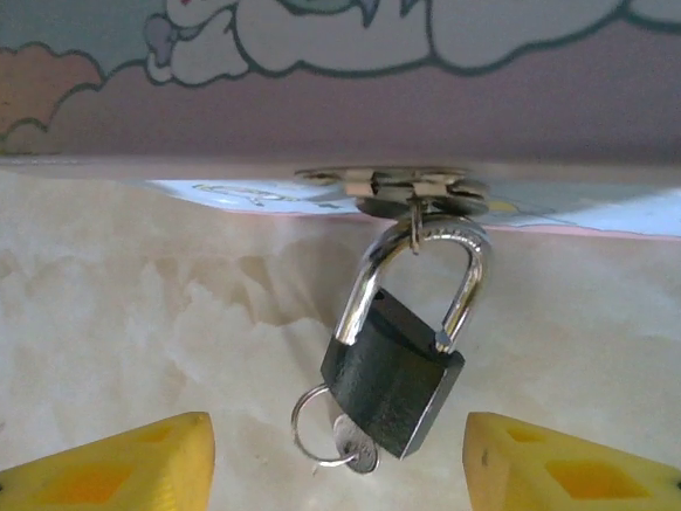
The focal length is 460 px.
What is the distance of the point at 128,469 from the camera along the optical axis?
0.225 feet

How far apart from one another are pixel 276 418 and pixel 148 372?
54 mm

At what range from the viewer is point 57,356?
0.586 feet

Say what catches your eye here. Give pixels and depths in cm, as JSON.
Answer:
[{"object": "pale blue tin", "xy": [314, 105], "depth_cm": 5.4}, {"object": "key", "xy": [357, 450], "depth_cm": 12.4}, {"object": "hasp", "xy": [412, 187], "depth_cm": 6.6}, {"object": "padlock", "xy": [394, 385], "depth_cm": 10.2}]

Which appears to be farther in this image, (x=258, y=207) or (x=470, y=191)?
(x=258, y=207)

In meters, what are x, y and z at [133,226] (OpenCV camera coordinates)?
(-0.075, -0.011, 0.166)

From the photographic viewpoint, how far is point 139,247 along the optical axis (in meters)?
0.164

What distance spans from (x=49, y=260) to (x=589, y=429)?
0.197 metres

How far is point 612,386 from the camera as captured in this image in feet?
0.330

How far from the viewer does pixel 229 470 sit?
140 millimetres

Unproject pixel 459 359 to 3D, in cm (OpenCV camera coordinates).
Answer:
(2.5, 2.2, 9.9)

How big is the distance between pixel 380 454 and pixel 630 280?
0.074 m

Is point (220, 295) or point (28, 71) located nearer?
point (28, 71)

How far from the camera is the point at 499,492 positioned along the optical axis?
0.076 meters

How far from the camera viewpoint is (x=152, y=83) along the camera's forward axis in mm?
63

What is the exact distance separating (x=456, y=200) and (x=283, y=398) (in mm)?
87

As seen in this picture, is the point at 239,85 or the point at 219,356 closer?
the point at 239,85

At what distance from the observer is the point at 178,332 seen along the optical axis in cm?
15.4
